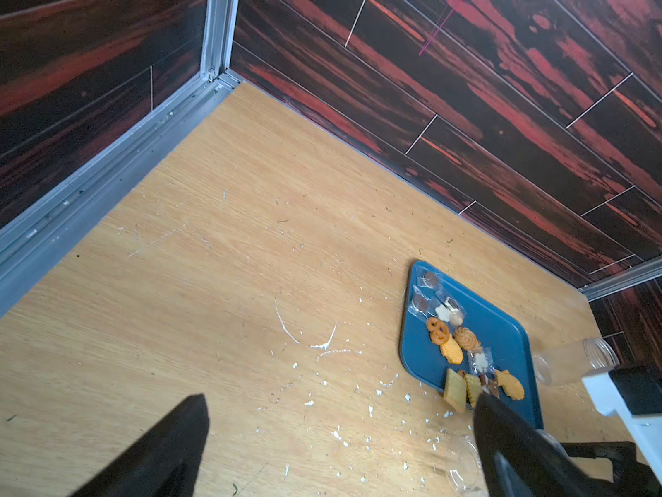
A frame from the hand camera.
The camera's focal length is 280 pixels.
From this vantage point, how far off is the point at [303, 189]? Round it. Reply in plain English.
Depth: 21 inches.
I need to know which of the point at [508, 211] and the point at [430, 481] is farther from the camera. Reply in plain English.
The point at [508, 211] is further away.
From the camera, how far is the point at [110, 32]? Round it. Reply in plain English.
That's 14 inches.
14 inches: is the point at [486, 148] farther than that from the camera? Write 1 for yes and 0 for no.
1
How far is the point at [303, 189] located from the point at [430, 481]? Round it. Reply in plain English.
Roughly 18 inches.
